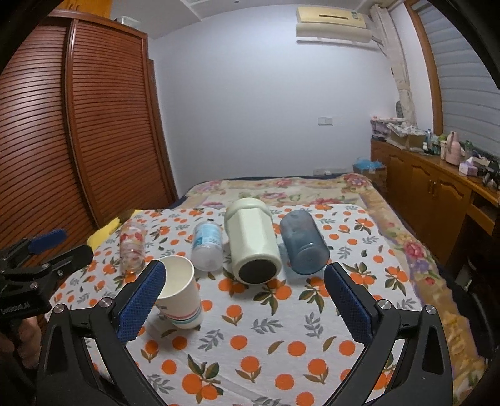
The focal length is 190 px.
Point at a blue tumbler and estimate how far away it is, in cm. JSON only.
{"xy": [308, 251], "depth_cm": 25.5}
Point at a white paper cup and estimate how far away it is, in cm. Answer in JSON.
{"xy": [179, 302], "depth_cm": 18.1}
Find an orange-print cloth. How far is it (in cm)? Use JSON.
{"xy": [277, 340], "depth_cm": 18.7}
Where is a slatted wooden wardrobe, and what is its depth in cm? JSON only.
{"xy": [84, 155], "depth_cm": 65.9}
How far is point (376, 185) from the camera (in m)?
1.48
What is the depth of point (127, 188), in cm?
98.0
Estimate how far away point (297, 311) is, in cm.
22.1
